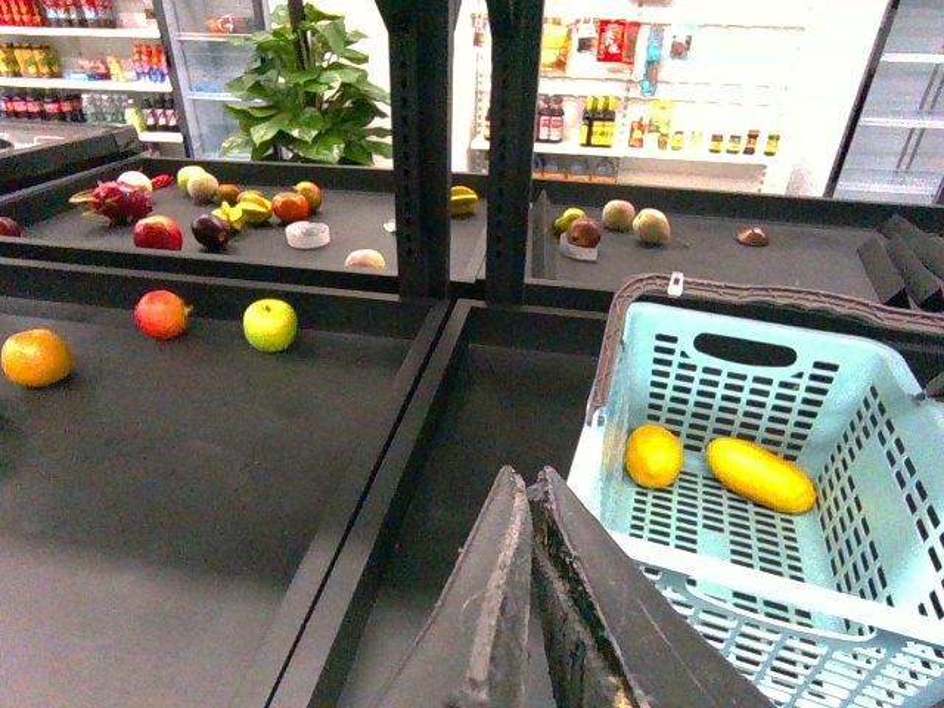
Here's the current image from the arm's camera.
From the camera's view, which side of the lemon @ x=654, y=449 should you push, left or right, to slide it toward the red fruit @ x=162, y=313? right
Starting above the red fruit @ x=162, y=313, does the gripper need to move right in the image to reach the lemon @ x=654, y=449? yes
